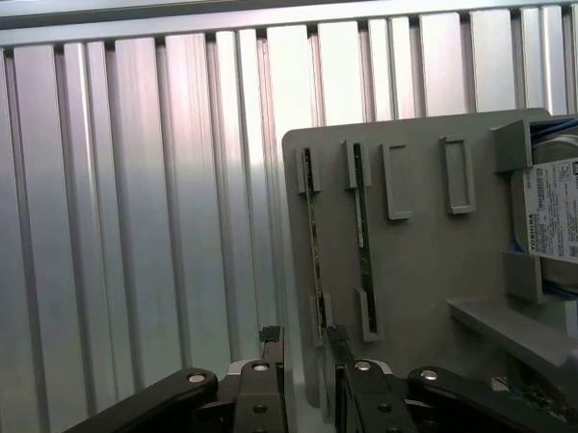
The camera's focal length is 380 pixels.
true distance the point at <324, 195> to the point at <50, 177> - 21.7 cm
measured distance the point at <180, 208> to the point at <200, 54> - 12.2 cm
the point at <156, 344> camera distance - 30.0 cm
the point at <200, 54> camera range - 29.8 cm
